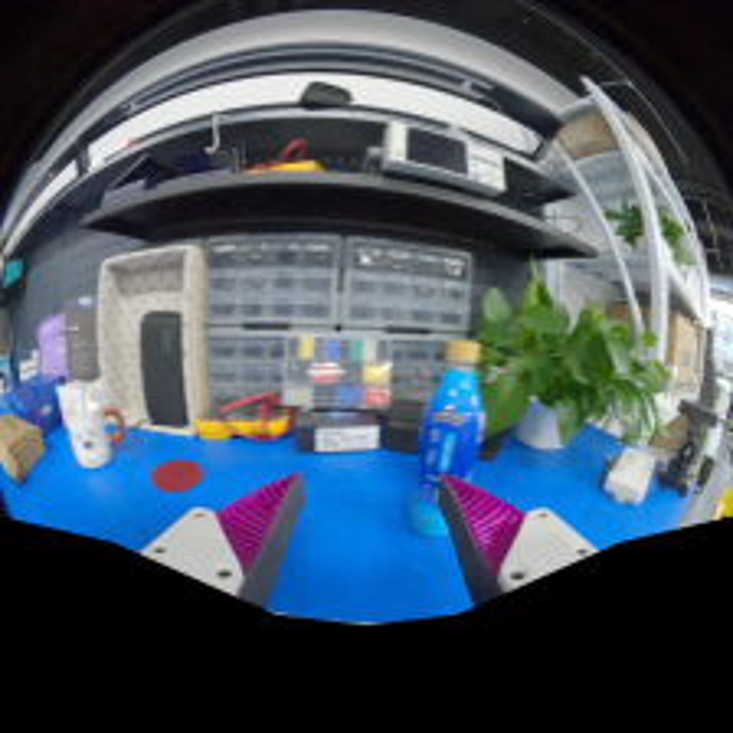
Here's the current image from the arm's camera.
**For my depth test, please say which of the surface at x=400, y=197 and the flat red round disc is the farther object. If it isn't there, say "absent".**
Of the two, the surface at x=400, y=197 and the flat red round disc, the farther is the surface at x=400, y=197.

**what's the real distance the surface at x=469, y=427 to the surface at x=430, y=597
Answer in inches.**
Between the surface at x=469, y=427 and the surface at x=430, y=597, the distance is 6.7 in.

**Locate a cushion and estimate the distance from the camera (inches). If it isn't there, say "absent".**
absent

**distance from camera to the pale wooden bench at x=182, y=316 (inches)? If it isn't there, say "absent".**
absent

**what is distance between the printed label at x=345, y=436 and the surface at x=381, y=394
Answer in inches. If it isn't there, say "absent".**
Taking depth into account, the printed label at x=345, y=436 and the surface at x=381, y=394 are 4.4 in apart.

